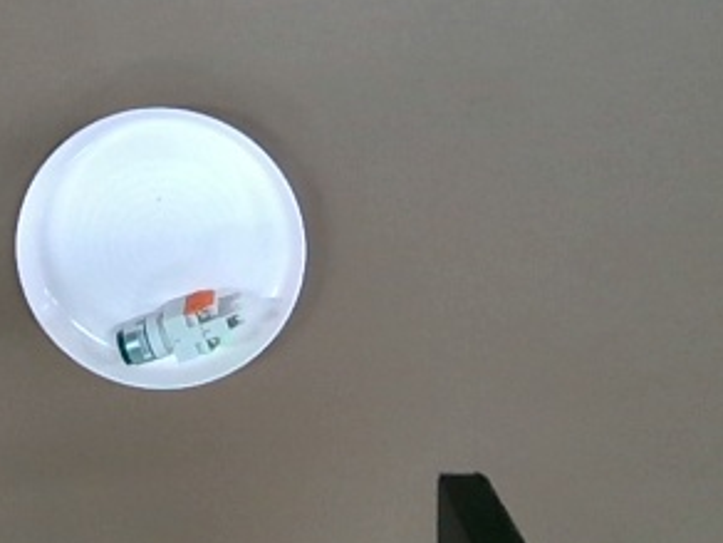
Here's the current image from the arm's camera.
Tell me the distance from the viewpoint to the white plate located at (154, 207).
~0.611 metres
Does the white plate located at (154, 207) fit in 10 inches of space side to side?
yes
